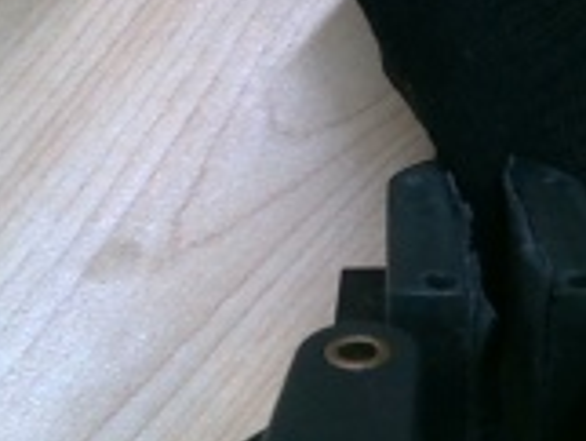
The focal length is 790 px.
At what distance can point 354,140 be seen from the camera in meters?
0.149

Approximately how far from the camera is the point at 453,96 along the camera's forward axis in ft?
0.364

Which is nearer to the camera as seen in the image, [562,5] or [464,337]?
[464,337]

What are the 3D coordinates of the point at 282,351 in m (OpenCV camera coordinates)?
(-0.001, 0.023, 0.144)

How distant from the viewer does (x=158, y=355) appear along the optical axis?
5.67 inches

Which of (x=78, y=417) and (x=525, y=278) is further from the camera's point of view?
(x=78, y=417)

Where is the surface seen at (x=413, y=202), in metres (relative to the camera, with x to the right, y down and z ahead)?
(0.015, -0.002, 0.095)

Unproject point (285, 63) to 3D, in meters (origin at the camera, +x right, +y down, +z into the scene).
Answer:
(-0.001, -0.030, 0.151)

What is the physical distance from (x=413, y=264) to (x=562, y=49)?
5.8 cm

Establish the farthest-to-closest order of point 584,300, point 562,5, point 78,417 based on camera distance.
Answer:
point 78,417, point 562,5, point 584,300

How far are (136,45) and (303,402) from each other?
0.102 m

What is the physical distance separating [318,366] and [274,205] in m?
0.079

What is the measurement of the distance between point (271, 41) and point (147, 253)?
4.6 centimetres

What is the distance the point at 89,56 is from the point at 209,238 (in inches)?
1.60

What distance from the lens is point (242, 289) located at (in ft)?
0.477

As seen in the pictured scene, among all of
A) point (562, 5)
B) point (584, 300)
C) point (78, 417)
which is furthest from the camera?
point (78, 417)

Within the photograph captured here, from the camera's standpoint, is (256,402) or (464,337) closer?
(464,337)

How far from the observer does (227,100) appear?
150mm

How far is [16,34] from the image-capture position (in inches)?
5.97

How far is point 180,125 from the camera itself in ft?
0.490

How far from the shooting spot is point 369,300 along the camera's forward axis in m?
0.090

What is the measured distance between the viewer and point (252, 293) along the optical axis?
5.72 inches

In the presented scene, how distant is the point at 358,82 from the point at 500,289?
0.230ft
